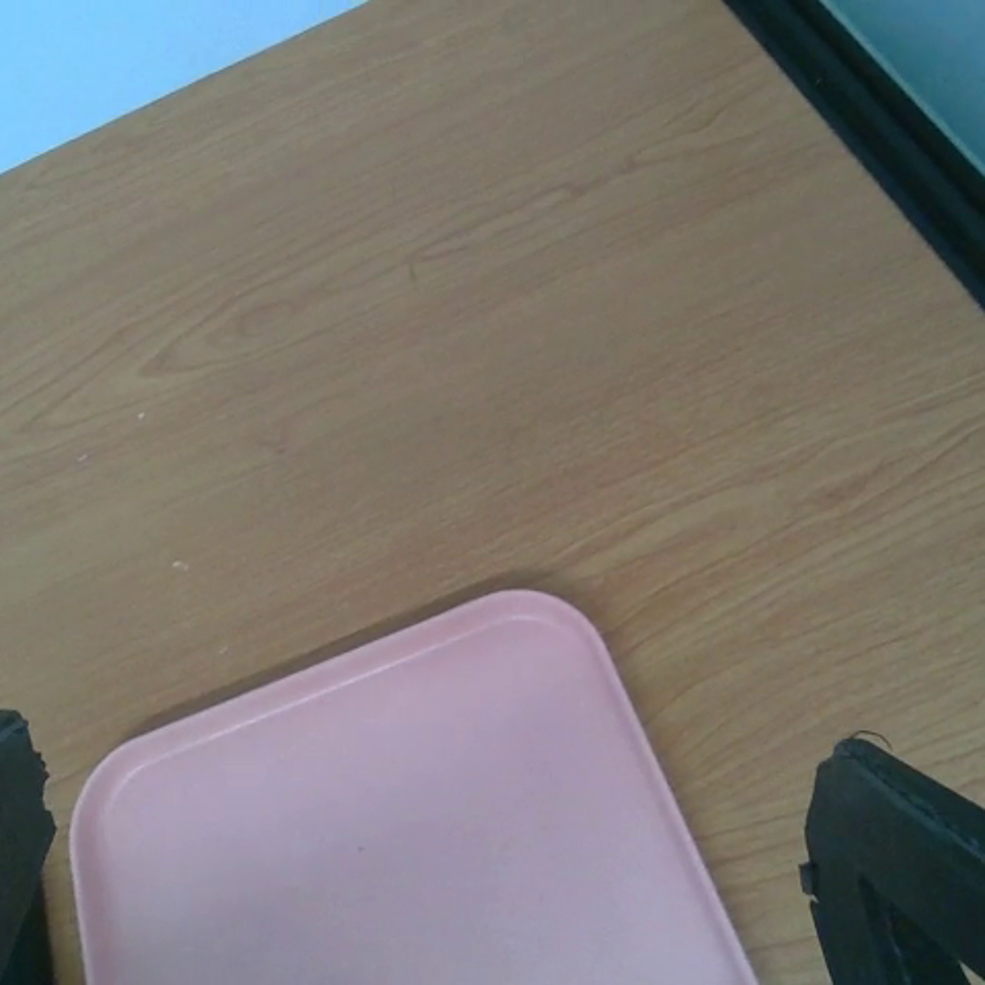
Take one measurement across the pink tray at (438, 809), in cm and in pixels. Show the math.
Real size ≈ 22.5 cm
Edges: (85, 789), (667, 789)
Apparent size = 667 - 85 = 582 px
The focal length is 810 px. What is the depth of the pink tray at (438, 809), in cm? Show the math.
Distance from the camera = focal length · real size / apparent size = 810 · 22.5 / 582 = 31.3 cm
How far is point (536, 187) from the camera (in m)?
0.401
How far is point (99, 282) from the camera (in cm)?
44.2
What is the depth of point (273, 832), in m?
0.306
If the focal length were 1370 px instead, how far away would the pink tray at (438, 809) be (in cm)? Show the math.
Distance from the camera = focal length · real size / apparent size = 1370 · 22.5 / 582 = 53.0 cm
